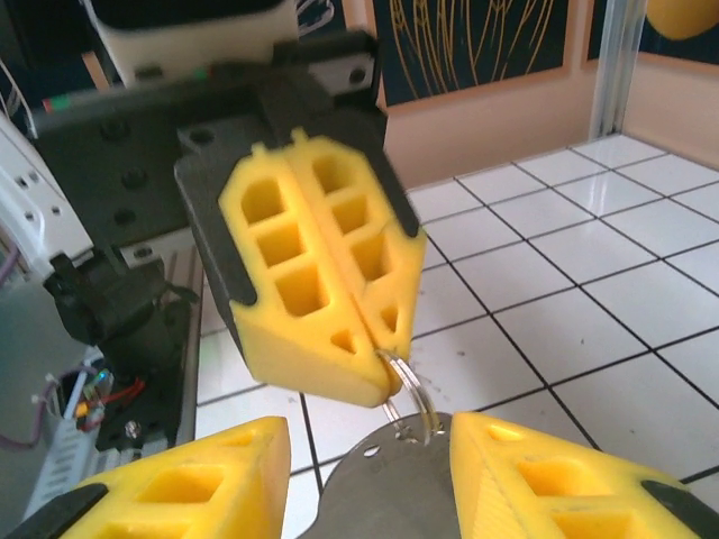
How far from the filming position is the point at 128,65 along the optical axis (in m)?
0.112

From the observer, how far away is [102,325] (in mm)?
371

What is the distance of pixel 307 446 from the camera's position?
360 mm

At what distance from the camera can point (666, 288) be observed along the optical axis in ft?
1.426

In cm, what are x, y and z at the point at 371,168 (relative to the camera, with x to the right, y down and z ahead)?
(0.3, -2.7, 11.2)

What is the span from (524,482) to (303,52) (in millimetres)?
125

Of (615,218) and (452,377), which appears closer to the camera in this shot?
(452,377)

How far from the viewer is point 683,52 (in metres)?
0.635

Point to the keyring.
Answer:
(371,499)

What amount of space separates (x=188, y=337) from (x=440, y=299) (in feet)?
0.923

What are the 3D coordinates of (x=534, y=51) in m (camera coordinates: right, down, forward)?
(0.280, -0.357, 0.704)

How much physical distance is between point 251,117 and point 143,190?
0.037 metres

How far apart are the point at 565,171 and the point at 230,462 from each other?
701 millimetres

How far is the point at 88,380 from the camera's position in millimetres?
466

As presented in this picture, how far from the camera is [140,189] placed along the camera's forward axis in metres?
0.120

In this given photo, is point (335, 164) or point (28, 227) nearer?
point (335, 164)

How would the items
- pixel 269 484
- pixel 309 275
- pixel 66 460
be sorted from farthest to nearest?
pixel 66 460, pixel 309 275, pixel 269 484

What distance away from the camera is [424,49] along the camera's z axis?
664 millimetres
